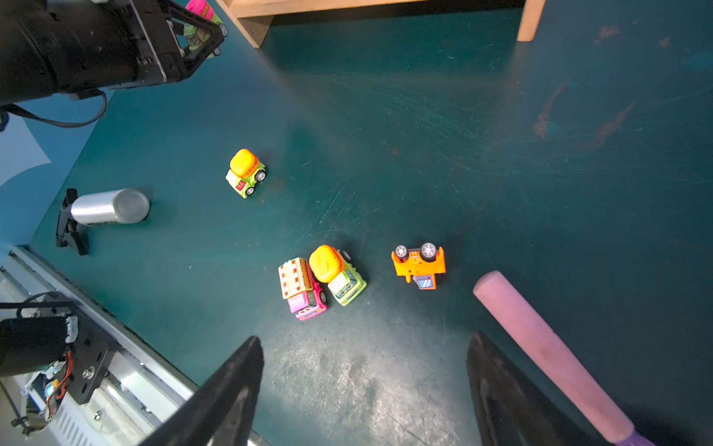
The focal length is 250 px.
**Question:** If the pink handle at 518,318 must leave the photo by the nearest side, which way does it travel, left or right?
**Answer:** right

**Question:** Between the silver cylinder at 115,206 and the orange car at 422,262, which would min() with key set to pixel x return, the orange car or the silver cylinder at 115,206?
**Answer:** the silver cylinder

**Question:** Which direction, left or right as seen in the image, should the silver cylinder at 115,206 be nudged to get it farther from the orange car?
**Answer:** left

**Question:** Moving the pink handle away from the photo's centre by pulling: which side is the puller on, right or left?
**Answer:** right

